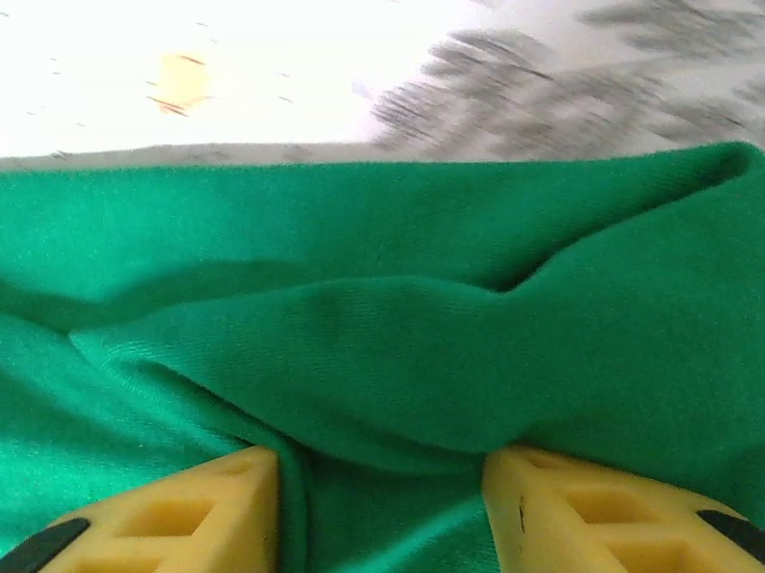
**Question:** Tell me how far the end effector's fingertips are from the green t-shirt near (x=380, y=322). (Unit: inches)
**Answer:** ~1.3 inches

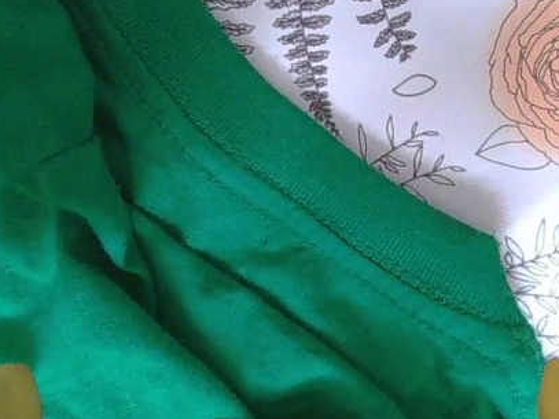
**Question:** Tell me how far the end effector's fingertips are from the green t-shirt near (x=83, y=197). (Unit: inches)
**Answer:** ~2.4 inches

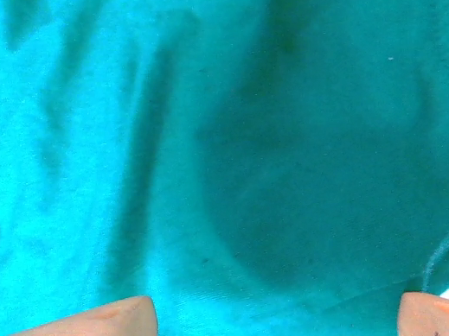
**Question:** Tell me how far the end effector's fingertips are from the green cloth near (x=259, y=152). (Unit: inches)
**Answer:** ~2.3 inches

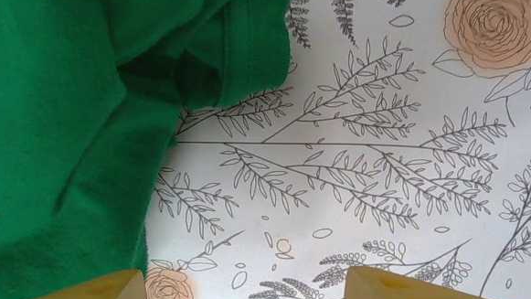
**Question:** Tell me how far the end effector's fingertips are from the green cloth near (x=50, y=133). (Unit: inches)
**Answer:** ~2.9 inches

